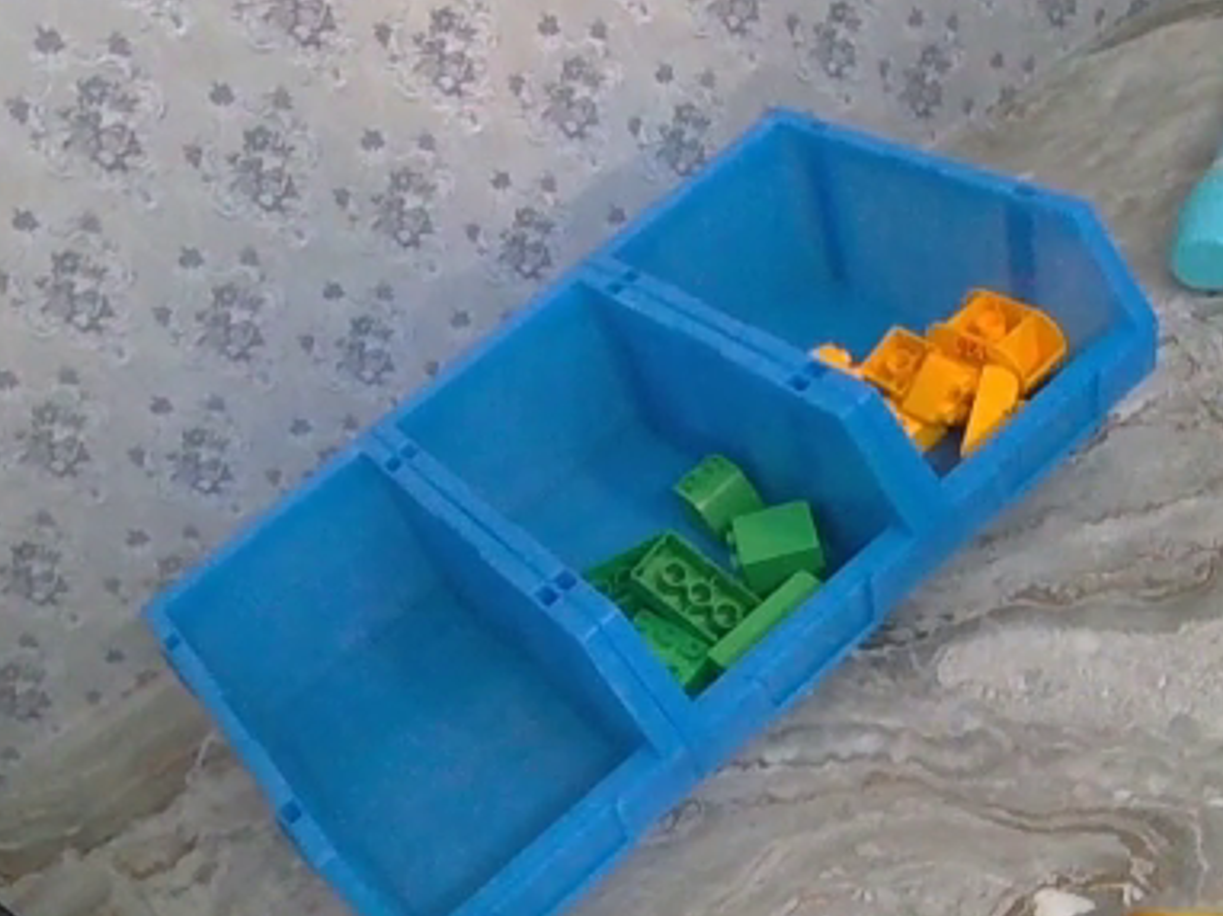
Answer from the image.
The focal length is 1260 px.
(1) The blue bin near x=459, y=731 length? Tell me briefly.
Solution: The actual length of the blue bin near x=459, y=731 is close to 45.7 cm.
